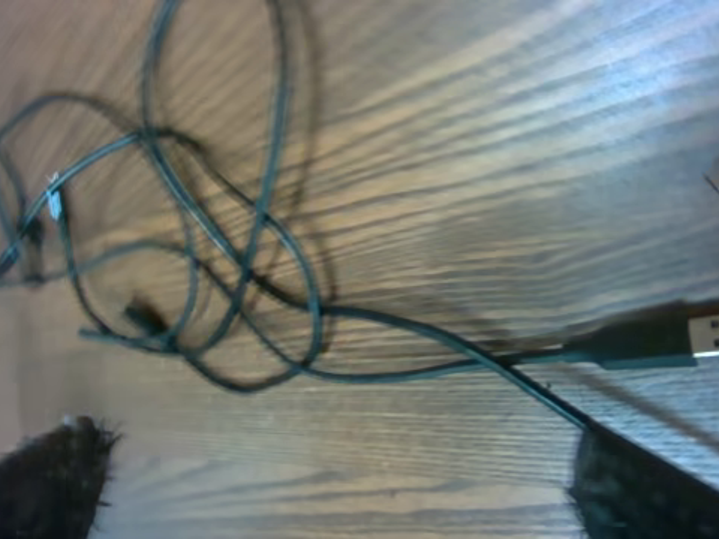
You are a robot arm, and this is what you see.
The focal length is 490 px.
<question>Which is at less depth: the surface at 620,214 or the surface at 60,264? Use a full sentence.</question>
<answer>In the depth comparison of the surface at 620,214 and the surface at 60,264, the closer one is the surface at 620,214.</answer>
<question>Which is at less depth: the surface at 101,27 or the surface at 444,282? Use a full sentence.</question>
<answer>In the depth comparison of the surface at 101,27 and the surface at 444,282, the closer one is the surface at 444,282.</answer>
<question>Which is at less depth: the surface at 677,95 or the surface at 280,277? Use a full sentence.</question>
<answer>In the depth comparison of the surface at 677,95 and the surface at 280,277, the closer one is the surface at 677,95.</answer>
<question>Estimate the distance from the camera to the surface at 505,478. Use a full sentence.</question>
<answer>The scene depth at the surface at 505,478 is 0.198 m.</answer>
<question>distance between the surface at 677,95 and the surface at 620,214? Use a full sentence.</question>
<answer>distance from the surface at 677,95 to the surface at 620,214 is roughly 0.036 m</answer>
